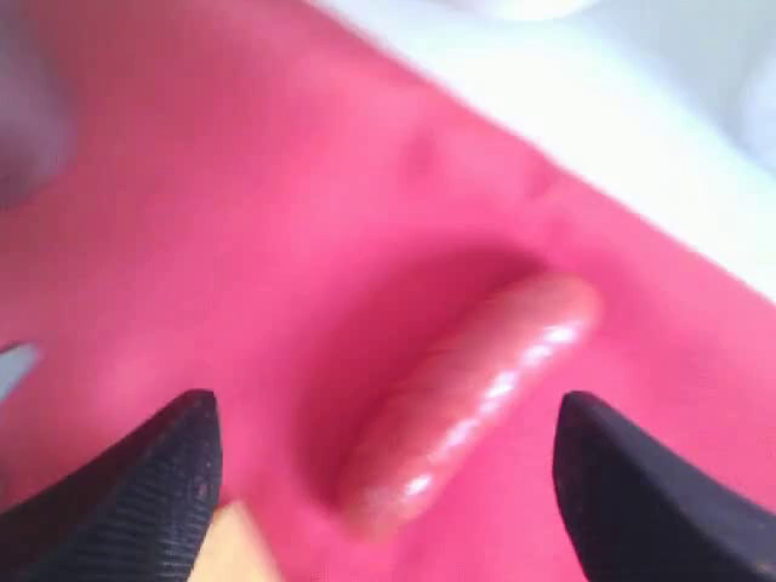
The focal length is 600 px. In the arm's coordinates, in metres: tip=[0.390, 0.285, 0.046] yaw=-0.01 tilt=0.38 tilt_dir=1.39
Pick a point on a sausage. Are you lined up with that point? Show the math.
Sausage: pixel (468, 393)
Spot straight below the gripper: (372, 380)
Gap right in the image ≈ 0.024 m
Gap up in the image ≈ 0.000 m
Image right, in the arm's axes = (cos(yaw), sin(yaw)) = (cos(-0.01), sin(-0.01)) = (1.000, -0.010)
Image up, in the arm's axes = (-sin(yaw), cos(yaw)) = (0.010, 1.000)
Move = gap right · image right + gap up · image up = 0.024 · (1.000, -0.010) + 0.000 · (0.010, 1.000) = (0.024, 0.000) m
Goal = tip + move = (0.390, 0.285) + (0.024, 0.000) = (0.414, 0.285) m
Length of the move = √(0.024² + 0.000²) = 0.024 m
Lined up (within 0.02 m)? 0.024 ≥ 0.02, so no
